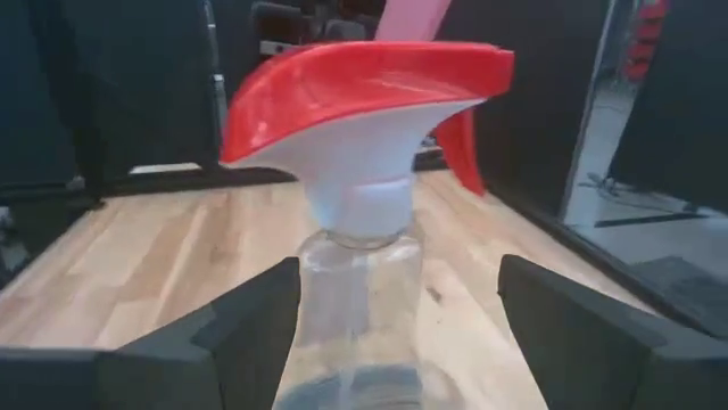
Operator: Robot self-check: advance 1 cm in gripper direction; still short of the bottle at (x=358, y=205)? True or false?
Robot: true
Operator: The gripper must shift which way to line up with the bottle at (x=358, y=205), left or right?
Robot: left
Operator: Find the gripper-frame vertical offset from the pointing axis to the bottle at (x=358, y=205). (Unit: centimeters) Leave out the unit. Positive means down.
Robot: -1.3
